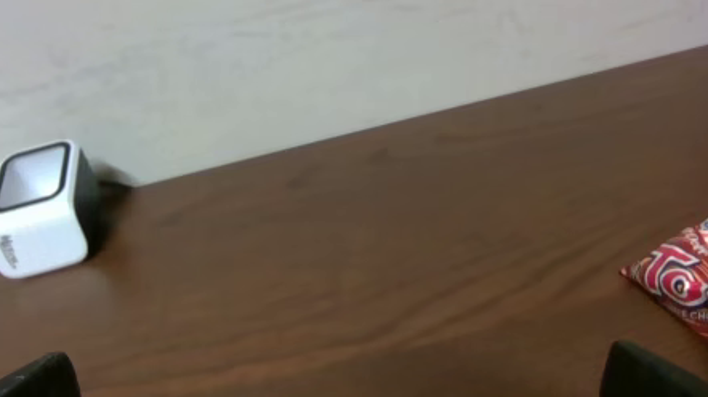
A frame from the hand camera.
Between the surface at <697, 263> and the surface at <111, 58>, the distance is 0.54 metres.
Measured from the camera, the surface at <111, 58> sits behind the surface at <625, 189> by 0.11 metres.
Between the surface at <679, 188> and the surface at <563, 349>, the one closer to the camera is the surface at <563, 349>.
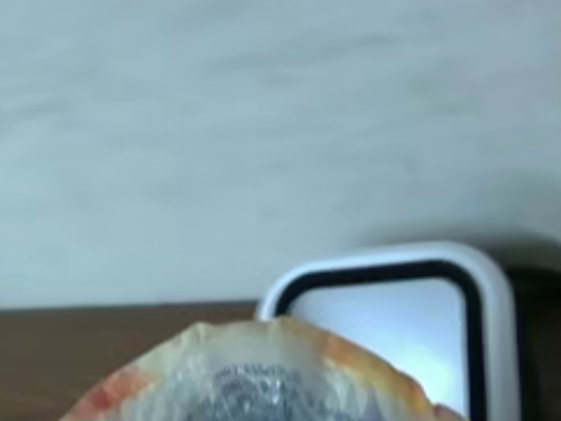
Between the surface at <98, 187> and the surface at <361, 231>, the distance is 0.12 metres.
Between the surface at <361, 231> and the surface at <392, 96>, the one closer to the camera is the surface at <392, 96>.
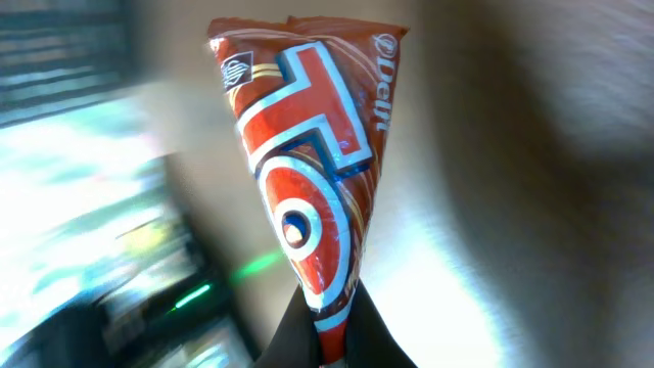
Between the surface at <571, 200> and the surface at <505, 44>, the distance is 0.04 metres.
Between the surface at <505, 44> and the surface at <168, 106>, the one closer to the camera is the surface at <505, 44>.
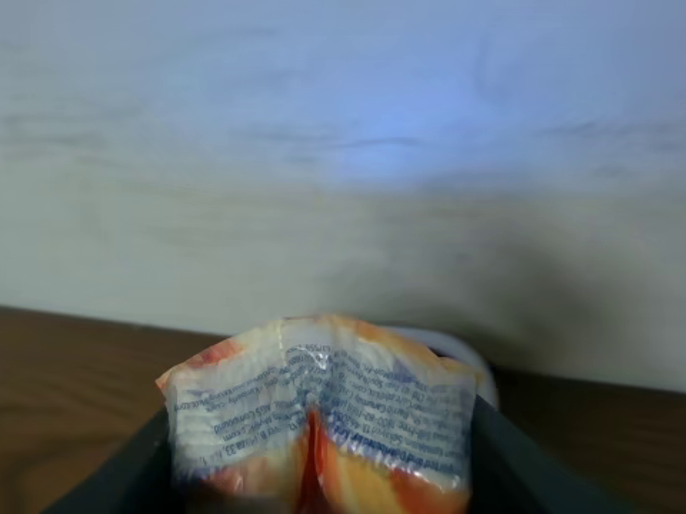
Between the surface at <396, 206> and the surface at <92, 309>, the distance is 0.24 metres.
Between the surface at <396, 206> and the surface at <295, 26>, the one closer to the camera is the surface at <295, 26>.
